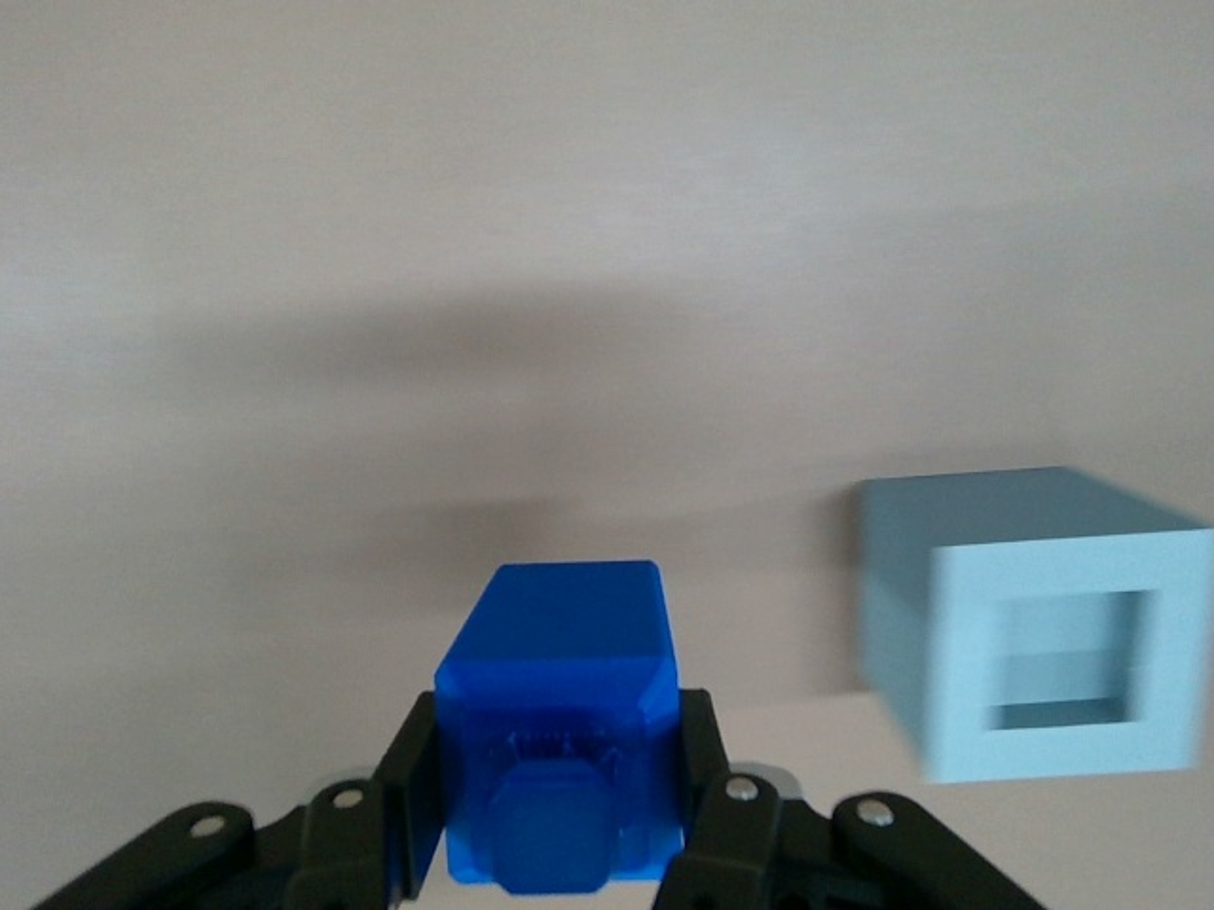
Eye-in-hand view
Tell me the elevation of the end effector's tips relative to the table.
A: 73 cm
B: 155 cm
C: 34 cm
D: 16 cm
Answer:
D
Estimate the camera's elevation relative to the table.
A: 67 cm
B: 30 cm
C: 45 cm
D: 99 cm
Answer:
B
